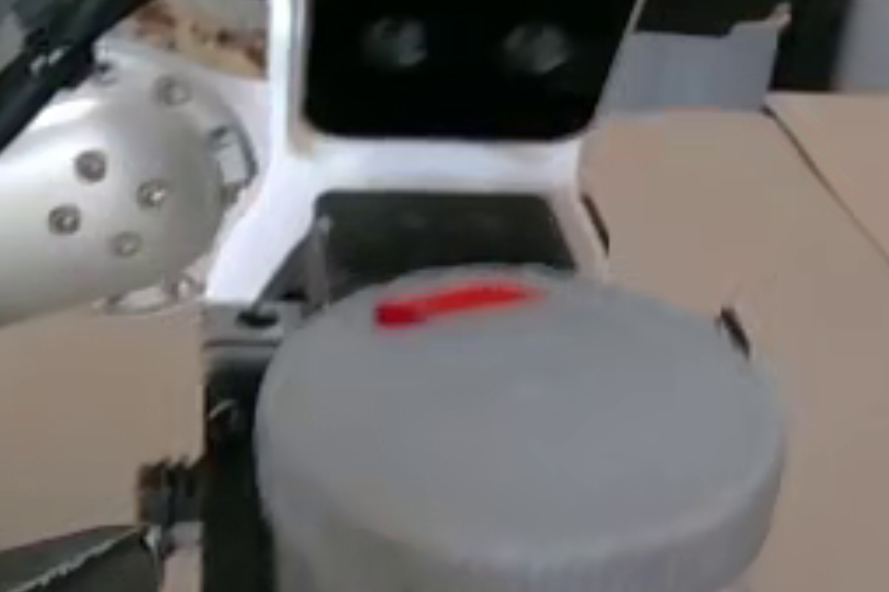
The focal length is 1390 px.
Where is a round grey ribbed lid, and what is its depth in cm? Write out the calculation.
Location: (502, 450)
Opposite edges: (257, 453), (782, 453)
Apparent size = 782 - 257 = 525 px
Real size ≈ 4.5 cm
Distance = focal length · real size / apparent size = 1390 · 4.5 / 525 = 11.9 cm
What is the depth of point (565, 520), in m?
0.11
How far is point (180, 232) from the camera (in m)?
0.26
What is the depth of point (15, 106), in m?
0.19
